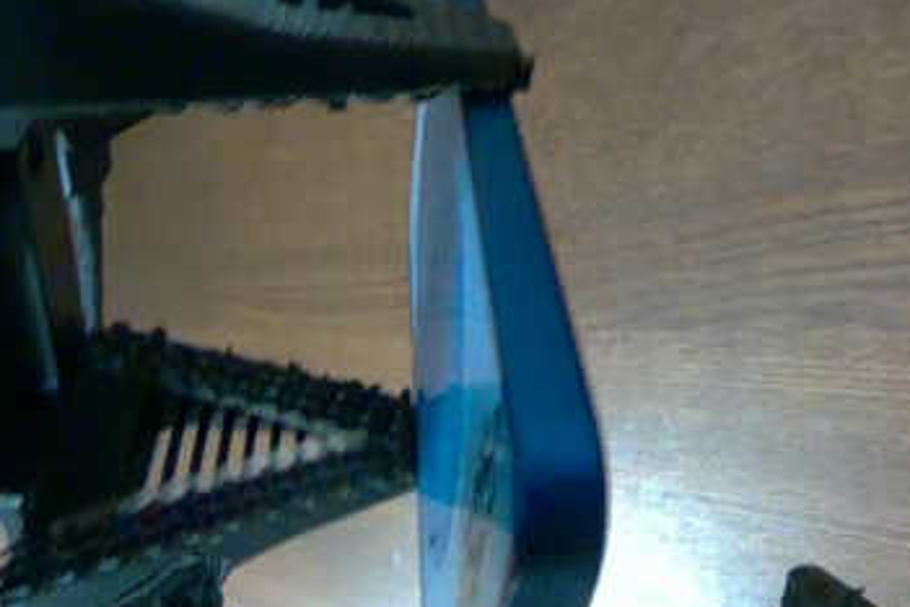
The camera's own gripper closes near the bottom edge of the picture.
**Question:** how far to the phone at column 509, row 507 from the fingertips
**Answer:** About 37 mm from the phone at column 509, row 507.

